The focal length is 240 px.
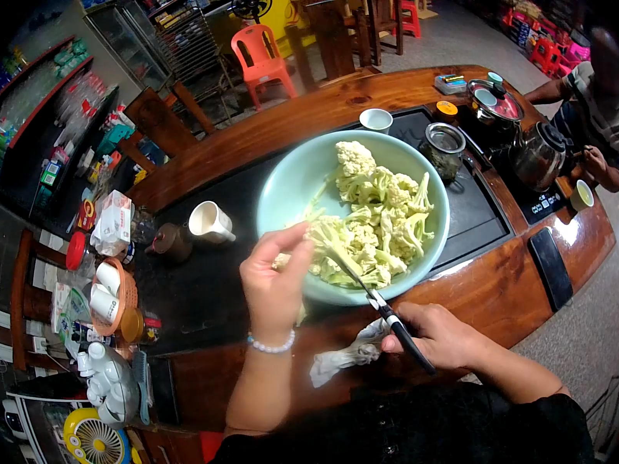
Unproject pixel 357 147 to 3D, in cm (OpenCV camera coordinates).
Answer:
(8.6, -15.5, 41.1)

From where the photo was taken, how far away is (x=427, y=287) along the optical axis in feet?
1.183

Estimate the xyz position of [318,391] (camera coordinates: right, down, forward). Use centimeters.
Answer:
(1.3, 26.4, 33.2)

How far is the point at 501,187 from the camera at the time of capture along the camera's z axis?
1.304ft

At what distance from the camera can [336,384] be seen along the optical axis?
33.3 cm

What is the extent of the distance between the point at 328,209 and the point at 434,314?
29.6cm

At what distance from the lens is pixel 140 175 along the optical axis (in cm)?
160.3

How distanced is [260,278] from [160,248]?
0.377 metres

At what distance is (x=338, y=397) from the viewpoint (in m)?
0.326

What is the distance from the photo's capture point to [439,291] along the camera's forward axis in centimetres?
35.1

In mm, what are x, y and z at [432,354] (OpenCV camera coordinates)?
(131, 128, 203)

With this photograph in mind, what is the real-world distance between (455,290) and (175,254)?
23.06 inches

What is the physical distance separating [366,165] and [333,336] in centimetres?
31.4

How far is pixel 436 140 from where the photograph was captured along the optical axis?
0.387 metres

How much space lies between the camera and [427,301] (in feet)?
1.143

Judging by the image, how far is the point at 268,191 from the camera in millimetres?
407

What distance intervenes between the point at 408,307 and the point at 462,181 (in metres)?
0.341
